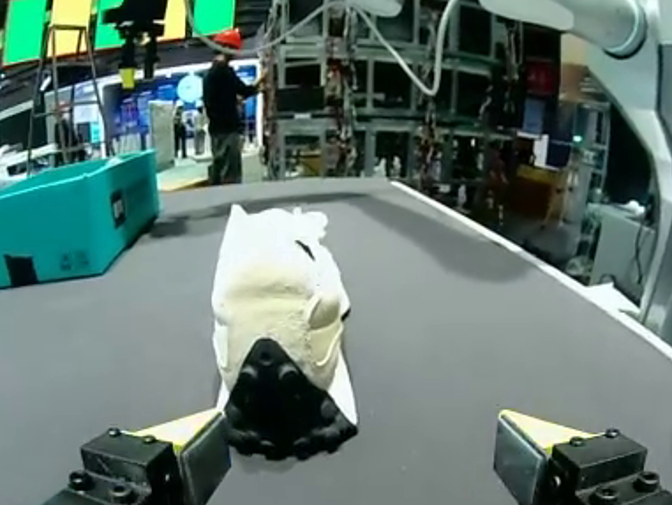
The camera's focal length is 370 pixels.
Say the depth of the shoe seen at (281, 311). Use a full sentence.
From where the picture was taken, the shoe seen at (281, 311) is about 0.18 m away.
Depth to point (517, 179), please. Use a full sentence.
In this image, the depth of point (517, 179) is roughly 3.17 m.
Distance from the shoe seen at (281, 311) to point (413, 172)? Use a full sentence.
Between point (413, 172) and the shoe seen at (281, 311), the distance is 2.76 m.
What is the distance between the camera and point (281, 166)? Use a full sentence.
The range from the camera to point (281, 166) is 2.52 m.
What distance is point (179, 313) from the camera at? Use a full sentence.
The distance from the camera to point (179, 313) is 0.36 m.
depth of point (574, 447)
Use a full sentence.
Point (574, 447) is at a depth of 0.06 m.
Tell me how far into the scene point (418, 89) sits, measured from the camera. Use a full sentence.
Point (418, 89) appears at a camera distance of 2.42 m.
